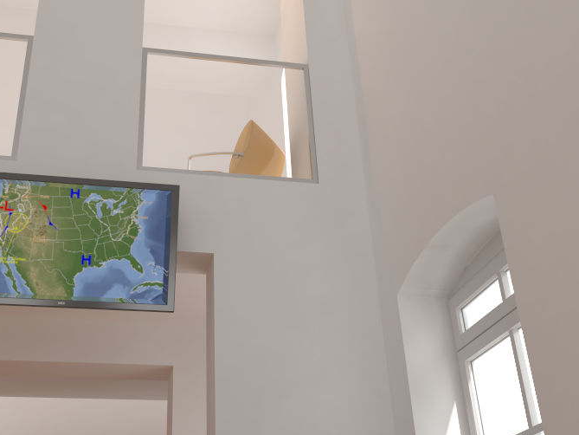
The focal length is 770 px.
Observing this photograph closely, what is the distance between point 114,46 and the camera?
569 centimetres

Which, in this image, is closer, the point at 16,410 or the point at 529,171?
the point at 529,171

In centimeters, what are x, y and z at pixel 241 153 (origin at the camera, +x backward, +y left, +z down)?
(-553, 35, -46)

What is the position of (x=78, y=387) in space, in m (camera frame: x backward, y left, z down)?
(-9.06, 2.52, 2.03)

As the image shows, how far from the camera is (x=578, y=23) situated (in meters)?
3.20

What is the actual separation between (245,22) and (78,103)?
394cm

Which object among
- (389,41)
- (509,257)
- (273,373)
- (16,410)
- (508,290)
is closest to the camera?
(509,257)

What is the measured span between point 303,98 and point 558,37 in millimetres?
2783

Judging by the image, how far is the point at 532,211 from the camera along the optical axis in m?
3.45

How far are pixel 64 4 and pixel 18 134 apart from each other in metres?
1.23

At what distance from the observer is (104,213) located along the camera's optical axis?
15.7 feet

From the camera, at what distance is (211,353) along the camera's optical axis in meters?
4.88

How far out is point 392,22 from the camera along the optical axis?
17.4ft

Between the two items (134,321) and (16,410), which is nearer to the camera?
(134,321)

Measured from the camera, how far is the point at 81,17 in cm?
574

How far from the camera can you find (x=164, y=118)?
5.52 m

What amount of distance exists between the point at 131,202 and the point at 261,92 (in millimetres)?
1539

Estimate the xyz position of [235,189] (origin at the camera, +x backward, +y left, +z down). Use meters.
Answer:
(-5.35, 0.38, -0.20)

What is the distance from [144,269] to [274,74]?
202 cm

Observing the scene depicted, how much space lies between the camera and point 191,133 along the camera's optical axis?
5.52m

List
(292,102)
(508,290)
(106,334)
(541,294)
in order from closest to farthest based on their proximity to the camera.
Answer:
1. (541,294)
2. (508,290)
3. (292,102)
4. (106,334)

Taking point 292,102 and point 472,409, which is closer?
point 472,409

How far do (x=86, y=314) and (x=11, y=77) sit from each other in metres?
2.52
